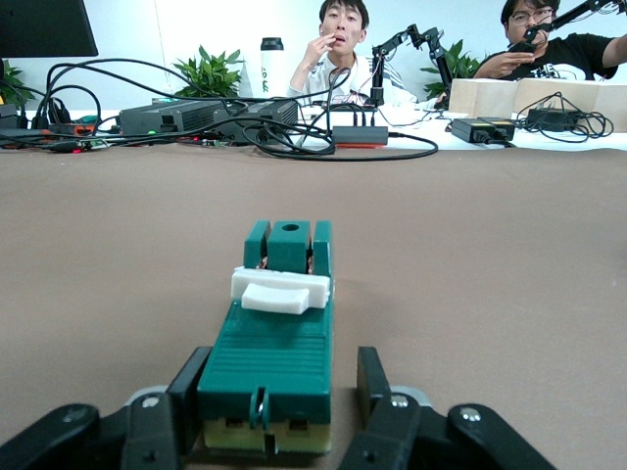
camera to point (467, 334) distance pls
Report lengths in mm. Looks like 190 mm.
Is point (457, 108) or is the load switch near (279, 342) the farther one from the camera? Probably point (457, 108).
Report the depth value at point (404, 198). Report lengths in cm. Looks like 38.3 cm.
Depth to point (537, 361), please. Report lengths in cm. The depth is 17.1 cm.
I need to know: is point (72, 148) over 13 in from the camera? Yes.
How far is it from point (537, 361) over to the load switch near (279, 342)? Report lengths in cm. Roughly 11.9 cm.
